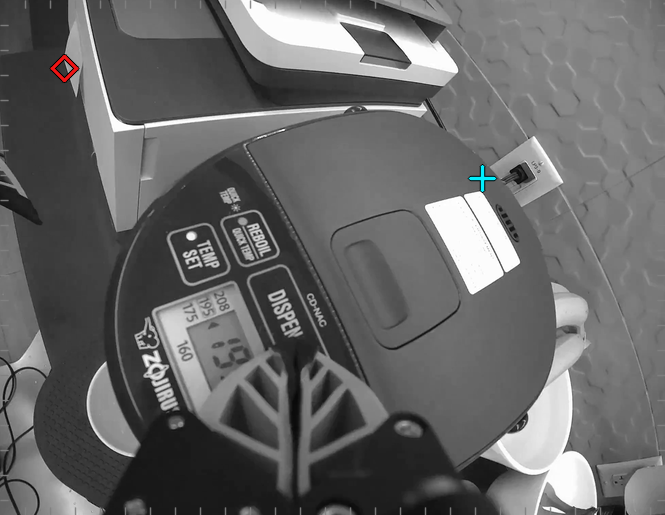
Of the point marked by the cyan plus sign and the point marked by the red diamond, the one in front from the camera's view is the point marked by the cyan plus sign.
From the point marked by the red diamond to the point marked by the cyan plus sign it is sixty-three centimetres.
